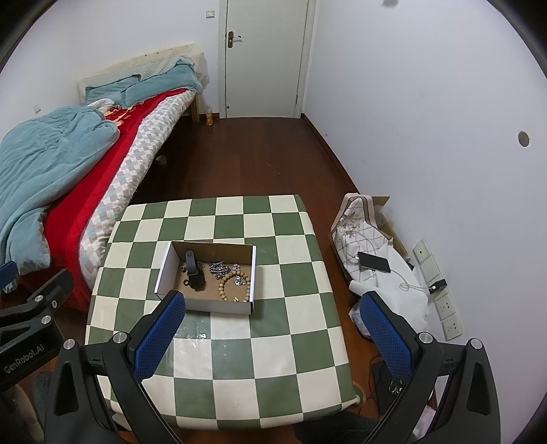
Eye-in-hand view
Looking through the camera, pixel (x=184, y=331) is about 0.352 m away.
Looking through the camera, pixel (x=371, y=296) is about 0.099 m away.
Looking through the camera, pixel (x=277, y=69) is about 1.720 m away.
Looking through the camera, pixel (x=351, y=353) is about 0.724 m away.
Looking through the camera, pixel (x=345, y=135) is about 1.339 m away.
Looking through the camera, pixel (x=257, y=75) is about 1.755 m away.
